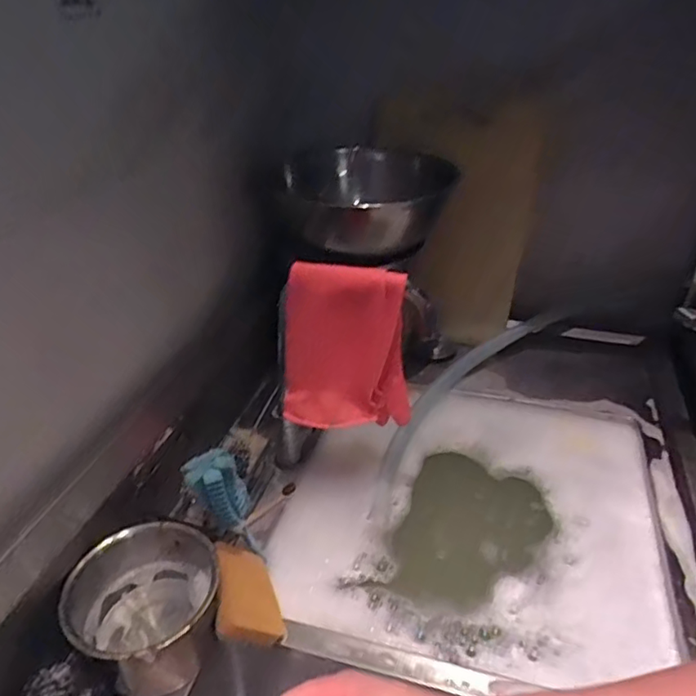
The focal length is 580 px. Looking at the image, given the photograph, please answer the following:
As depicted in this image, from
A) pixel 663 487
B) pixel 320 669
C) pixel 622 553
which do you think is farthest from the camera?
pixel 663 487

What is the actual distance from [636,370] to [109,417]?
1.005m

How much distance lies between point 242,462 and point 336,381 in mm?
163

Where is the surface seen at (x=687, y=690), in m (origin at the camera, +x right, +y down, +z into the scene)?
(0.199, 0.201, 0.341)

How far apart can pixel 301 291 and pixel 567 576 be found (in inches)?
19.97

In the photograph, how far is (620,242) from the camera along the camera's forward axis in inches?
46.75

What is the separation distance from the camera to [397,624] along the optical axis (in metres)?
0.700

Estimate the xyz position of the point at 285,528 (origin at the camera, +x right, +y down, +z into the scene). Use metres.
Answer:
(-0.086, 0.249, 0.800)

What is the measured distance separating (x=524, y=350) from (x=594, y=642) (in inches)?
24.26

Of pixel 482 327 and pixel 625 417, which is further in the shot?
pixel 482 327

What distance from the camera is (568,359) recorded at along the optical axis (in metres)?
1.207

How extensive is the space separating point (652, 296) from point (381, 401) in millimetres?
927

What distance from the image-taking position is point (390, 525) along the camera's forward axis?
0.831m

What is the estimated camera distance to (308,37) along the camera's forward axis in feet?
3.250

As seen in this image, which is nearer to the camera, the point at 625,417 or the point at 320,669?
the point at 320,669

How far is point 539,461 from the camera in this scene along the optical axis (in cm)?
95.6

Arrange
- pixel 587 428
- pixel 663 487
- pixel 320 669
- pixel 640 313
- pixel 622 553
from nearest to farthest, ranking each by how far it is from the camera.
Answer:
pixel 320 669, pixel 622 553, pixel 663 487, pixel 587 428, pixel 640 313

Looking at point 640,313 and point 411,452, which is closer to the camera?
point 411,452

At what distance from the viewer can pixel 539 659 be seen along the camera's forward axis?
665 millimetres

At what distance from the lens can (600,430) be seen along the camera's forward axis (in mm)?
1007

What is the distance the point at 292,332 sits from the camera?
0.775 m

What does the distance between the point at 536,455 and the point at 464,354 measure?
0.271 m

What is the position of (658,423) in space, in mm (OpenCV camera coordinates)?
(524, 127, 978)
